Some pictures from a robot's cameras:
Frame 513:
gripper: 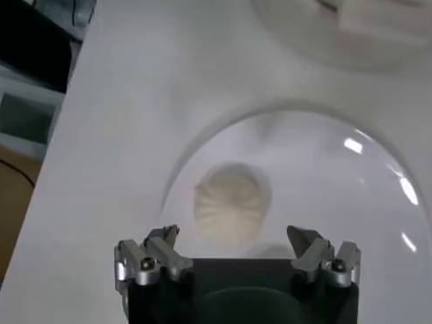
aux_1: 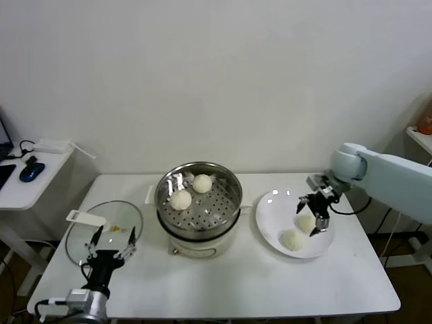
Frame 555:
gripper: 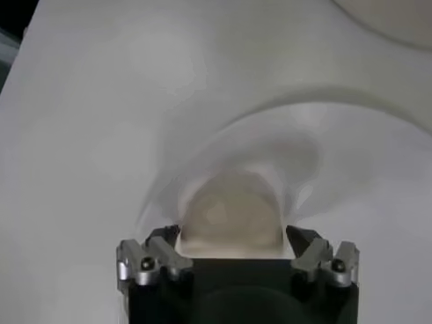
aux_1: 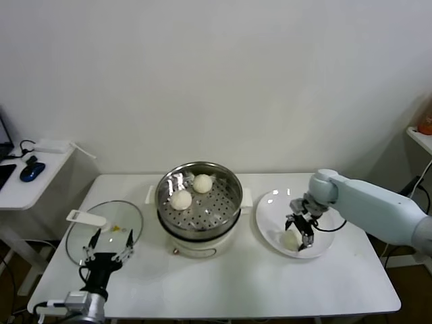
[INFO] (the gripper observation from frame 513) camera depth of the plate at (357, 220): 14 inches
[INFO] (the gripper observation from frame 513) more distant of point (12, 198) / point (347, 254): Point (12, 198)
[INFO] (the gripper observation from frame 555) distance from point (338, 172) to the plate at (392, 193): 2 inches
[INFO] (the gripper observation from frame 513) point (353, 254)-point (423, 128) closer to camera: Point (353, 254)
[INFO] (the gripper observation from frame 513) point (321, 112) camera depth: 14 inches
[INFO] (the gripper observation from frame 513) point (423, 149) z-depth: 14 inches
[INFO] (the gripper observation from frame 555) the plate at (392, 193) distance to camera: 10 inches
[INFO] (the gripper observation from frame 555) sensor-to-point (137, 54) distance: 10 inches
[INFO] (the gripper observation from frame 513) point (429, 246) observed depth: 14 inches
